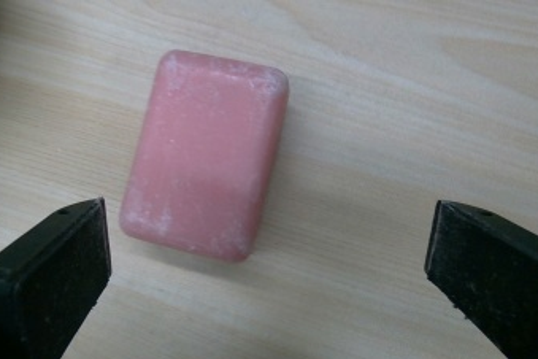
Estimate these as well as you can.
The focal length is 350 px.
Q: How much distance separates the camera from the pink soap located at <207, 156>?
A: Approximately 13.0 centimetres
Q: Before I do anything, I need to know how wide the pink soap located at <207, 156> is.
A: Approximately 5.2 centimetres
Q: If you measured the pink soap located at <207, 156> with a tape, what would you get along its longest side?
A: Approximately 7.5 centimetres
